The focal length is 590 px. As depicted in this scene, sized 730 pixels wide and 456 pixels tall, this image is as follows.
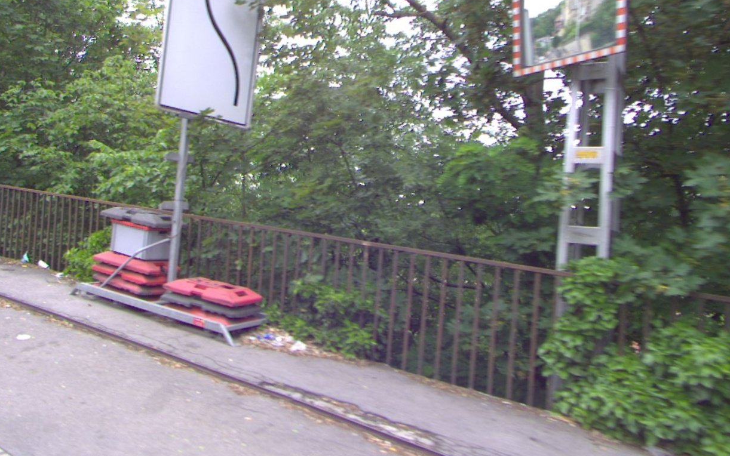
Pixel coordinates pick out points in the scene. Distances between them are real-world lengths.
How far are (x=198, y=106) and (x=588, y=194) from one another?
3.57 metres

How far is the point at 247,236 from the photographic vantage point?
5762 mm

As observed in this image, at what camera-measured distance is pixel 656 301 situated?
3.96 metres

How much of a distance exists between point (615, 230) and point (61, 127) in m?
7.78

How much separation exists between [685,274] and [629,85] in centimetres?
160

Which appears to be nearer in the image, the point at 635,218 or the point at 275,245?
the point at 635,218

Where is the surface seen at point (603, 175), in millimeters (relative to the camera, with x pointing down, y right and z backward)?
(-376, 1735, -4447)

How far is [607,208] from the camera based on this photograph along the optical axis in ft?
14.1

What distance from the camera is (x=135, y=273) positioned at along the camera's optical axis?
18.6 ft

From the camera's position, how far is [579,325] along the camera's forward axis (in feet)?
13.6

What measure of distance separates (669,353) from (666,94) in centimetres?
235

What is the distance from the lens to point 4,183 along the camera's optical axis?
8.40 metres

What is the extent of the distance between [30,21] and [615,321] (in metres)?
10.3

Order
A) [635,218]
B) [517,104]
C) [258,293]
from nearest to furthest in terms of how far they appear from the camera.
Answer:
[635,218], [258,293], [517,104]

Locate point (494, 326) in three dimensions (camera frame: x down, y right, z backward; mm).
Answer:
(871, 1185, -5586)

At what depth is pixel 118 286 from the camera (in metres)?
5.66

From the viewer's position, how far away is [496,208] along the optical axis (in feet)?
17.9

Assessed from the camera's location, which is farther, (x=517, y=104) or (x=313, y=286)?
(x=517, y=104)

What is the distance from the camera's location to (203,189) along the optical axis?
7.87 m

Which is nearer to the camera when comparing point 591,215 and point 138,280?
point 591,215

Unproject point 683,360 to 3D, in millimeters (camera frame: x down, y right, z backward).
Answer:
(772, 1919, -3744)

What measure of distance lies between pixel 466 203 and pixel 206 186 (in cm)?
388

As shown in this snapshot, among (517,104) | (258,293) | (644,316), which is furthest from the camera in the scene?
(517,104)
